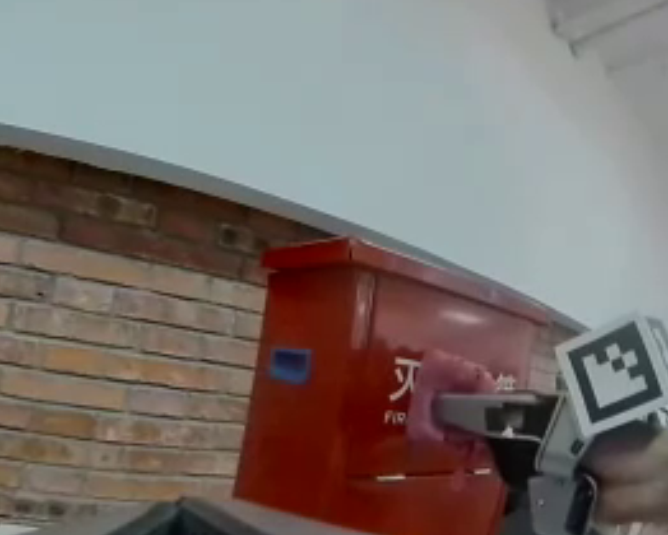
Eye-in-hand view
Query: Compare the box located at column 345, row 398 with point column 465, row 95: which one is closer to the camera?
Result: box located at column 345, row 398
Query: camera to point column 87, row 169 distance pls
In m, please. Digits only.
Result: 0.600
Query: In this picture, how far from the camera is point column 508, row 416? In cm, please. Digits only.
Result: 30.3
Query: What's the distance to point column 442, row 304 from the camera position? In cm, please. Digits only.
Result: 43.5
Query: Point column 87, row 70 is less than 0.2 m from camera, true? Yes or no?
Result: No.
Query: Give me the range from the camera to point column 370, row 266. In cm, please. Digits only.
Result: 37.4
